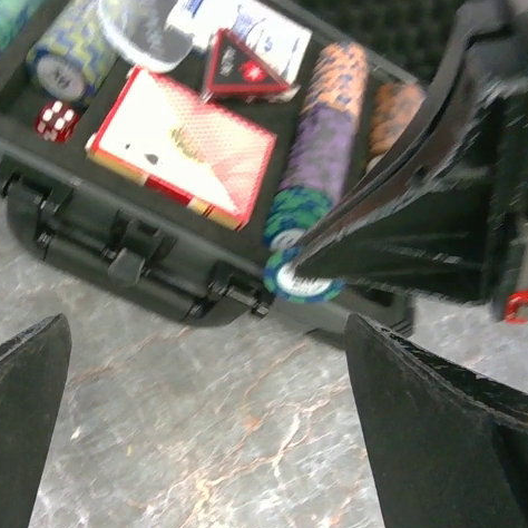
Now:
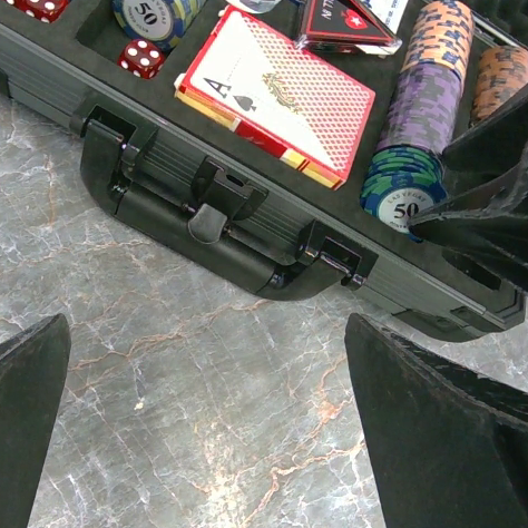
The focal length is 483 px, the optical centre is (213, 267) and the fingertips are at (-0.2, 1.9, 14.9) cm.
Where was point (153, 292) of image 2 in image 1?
[84, 329]
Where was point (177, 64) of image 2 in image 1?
[90, 123]
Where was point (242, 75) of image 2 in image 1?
[148, 133]
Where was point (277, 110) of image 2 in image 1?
[183, 162]
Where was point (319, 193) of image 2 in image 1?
[224, 235]
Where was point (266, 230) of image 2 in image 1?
[182, 266]
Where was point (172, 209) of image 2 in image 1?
[94, 255]
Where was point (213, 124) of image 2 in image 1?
[123, 180]
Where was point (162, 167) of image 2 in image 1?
[81, 218]
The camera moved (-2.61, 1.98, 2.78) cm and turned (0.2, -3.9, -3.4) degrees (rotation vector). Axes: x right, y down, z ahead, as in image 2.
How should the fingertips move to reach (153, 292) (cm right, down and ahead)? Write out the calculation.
Same point in image 1: (84, 329)
Lens distortion: small
Corrected for the turn = (84, 329) rotated by (-0.2, 3.9, 3.4) degrees = (115, 323)
Shift in x = 115 - 153 = -38 px
Pixels from centre = 115 - 213 = -98 px
Depth = (focal length × move right - pixels from centre × move ahead) / shift = (483 × (-2.61) - (-98) × 2.78) / (-38) = (-1260.63 - (-272.44)) / (-38) = -988.19 / (-38) = 26.0 cm
Right of the camera = (x - centre x) × depth / focal length = (153 - 213) × 26.0 / 483 = -3.2 cm
Down from the camera = (y - centre y) × depth / focal length = (292 - 267) × 26.0 / 483 = 1.3 cm
From the fingertips = (right, down, depth) - fingertips = (-3.2, 1.3, 26.0) - (-0.2, 1.9, 14.9) = (-3.0, -0.6, 11.1) cm
If I closed now, would that point be between the fingertips? no
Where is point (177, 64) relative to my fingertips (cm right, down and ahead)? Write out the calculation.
Same point in image 1: (90, 123)
Lens distortion: small
Corrected for the turn = (90, 123) rotated by (-0.2, 3.9, 3.4) degrees = (133, 121)
Shift in y = 121 - 64 = 57 px
Pixels from centre = 121 - 267 = -146 px
Depth = (focal length × move down - pixels from centre × move ahead) / shift = (483 × 1.98 - (-146) × 2.78) / 57 = (956.34 - (-405.88)) / 57 = 1362.22 / 57 = 23.9 cm
Right of the camera = (x - centre x) × depth / focal length = (177 - 213) × 23.9 / 483 = -1.8 cm
Down from the camera = (y - centre y) × depth / focal length = (64 - 267) × 23.9 / 483 = -10.0 cm
From the fingertips = (right, down, depth) - fingertips = (-1.8, -10.0, 23.9) - (-0.2, 1.9, 14.9) = (-1.6, -11.9, 9.0) cm
If I closed now, would that point be between the fingertips? no
